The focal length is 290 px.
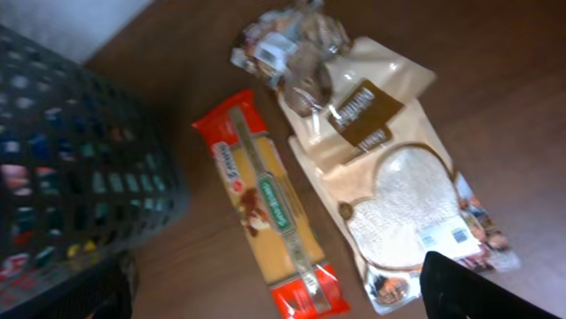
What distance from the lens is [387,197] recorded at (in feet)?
1.080

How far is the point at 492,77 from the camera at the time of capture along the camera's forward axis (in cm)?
31.8

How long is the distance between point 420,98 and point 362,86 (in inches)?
2.77

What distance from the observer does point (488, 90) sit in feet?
1.047

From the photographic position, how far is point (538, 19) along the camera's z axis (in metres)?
0.308

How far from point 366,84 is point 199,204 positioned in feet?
0.956

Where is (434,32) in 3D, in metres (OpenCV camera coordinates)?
(0.180, -0.151, 0.341)

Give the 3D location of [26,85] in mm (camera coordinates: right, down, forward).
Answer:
(-238, -68, 262)

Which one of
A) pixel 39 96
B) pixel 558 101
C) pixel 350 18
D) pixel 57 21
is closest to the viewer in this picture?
pixel 39 96

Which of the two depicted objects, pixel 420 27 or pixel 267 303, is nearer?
pixel 420 27

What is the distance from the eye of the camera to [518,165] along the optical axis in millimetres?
306

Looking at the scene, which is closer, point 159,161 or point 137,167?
point 137,167

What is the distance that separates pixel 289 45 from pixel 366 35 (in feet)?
0.330

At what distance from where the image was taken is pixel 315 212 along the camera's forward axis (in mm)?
376

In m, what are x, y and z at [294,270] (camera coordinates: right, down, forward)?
(0.015, 0.135, 0.349)

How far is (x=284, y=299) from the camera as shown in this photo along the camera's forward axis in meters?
0.347

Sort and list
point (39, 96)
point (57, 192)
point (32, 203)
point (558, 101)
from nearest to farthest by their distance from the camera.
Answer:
point (32, 203), point (57, 192), point (39, 96), point (558, 101)

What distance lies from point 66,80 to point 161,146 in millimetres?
147

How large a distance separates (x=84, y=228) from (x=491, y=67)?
0.449 meters

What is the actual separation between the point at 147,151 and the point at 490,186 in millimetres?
418

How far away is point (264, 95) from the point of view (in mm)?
410

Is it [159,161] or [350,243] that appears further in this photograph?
[159,161]

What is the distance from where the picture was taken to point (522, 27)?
312mm
